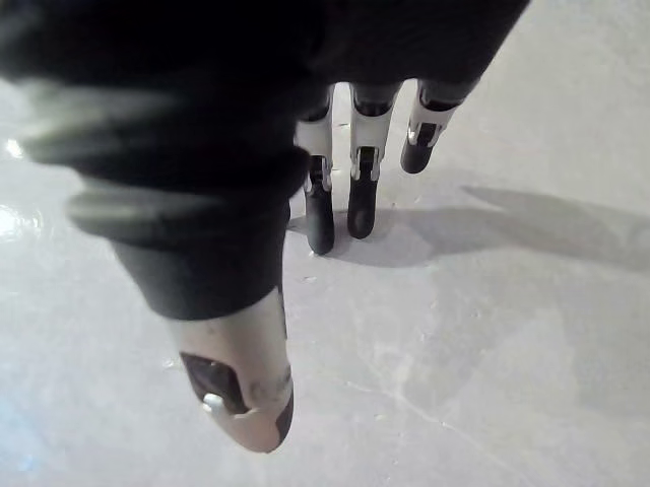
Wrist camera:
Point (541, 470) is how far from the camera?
around 16.2 cm
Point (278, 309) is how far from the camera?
around 7.2 cm
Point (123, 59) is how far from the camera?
around 3.7 cm
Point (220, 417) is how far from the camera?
around 7.7 cm
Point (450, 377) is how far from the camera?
around 16.8 cm
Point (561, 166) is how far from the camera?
around 19.7 cm
